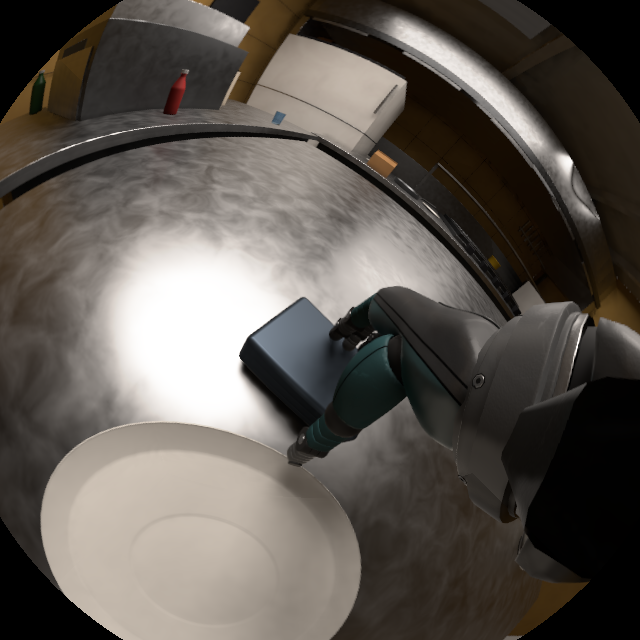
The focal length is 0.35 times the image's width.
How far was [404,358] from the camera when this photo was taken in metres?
0.075

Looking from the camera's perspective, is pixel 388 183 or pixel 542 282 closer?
pixel 388 183

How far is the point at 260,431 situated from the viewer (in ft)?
0.576

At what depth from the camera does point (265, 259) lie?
0.984 feet

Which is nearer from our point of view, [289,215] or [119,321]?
[119,321]

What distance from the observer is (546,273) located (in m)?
2.908

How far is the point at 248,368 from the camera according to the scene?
20.4cm

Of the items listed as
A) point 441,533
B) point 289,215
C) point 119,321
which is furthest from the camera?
point 289,215

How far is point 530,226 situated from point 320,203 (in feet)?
15.693

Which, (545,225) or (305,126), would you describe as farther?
(545,225)

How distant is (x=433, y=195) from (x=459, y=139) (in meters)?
1.447

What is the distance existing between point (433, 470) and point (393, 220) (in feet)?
2.824

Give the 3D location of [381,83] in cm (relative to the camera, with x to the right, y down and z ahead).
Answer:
(57.0, -219.4, 121.4)

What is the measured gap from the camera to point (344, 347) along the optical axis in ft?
0.716

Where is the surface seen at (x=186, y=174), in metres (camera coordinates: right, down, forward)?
(-0.259, -0.282, 0.322)

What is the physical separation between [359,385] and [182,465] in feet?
0.467

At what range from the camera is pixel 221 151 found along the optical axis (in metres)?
0.452

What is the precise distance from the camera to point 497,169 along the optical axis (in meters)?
2.488

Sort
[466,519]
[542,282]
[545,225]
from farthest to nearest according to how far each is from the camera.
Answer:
[542,282] → [545,225] → [466,519]

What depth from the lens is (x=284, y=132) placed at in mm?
1052

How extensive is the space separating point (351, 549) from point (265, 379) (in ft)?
0.590

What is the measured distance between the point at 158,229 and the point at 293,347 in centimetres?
23.9

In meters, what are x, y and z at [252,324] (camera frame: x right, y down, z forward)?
(-0.072, 0.005, 0.233)
